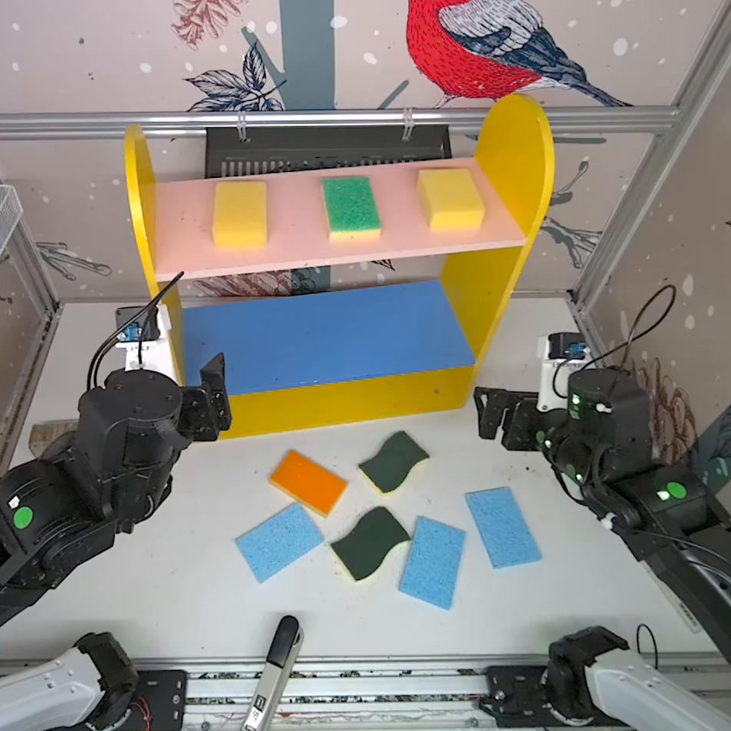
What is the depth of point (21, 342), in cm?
118.9
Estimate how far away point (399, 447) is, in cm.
98.2
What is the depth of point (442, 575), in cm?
84.0
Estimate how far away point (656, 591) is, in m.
0.841
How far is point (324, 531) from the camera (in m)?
0.898
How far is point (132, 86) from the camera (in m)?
0.931
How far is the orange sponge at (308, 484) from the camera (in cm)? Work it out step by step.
Physical size ≈ 12.3 cm
Opposite edges: (276, 466), (341, 503)
Size in the image = √((341 − 276)² + (503 − 466)²) = 75 px
Focal length ≈ 560 px
Distance from the camera = focal length × physical size / size in the image = 560 × 12.3 / 75 = 91.8 cm
